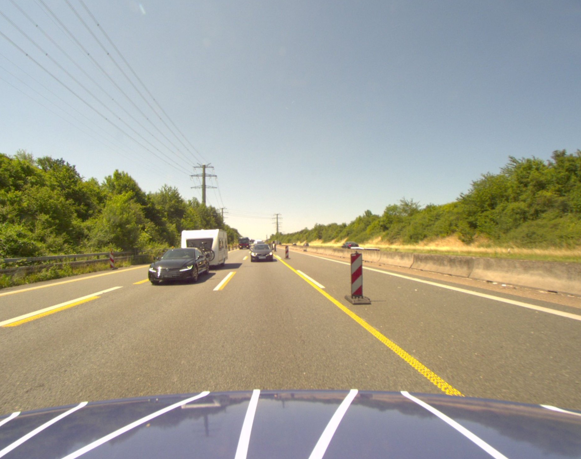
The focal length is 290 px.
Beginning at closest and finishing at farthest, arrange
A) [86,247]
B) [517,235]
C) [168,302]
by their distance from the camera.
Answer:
[168,302] < [86,247] < [517,235]

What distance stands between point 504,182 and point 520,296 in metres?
44.0

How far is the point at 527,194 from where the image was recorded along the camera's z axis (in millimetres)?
38457

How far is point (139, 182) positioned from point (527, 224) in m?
51.1

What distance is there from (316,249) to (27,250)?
101 ft

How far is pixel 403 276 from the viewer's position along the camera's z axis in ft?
42.4

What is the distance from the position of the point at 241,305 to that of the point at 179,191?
62695 millimetres

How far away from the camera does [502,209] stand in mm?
41223

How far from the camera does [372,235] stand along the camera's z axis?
264 feet

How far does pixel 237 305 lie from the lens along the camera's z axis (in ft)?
24.3

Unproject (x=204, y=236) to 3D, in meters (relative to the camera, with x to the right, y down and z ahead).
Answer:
(-5.37, 0.47, 17.00)

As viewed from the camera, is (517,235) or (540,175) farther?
(540,175)

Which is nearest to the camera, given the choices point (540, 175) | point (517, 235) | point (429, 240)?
point (517, 235)

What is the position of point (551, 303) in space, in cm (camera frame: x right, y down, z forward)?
(602, 178, 746)

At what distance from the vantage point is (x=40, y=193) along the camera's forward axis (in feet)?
59.7

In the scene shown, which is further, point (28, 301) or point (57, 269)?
point (57, 269)

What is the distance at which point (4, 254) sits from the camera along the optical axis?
12.2 meters

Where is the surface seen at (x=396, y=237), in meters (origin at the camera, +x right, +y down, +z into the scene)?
(21.89, 1.93, 64.48)

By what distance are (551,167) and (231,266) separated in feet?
152

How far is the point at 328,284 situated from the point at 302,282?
1.07 metres

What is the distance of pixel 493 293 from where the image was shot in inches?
348

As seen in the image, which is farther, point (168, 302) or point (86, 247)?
point (86, 247)

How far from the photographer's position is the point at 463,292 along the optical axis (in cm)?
901
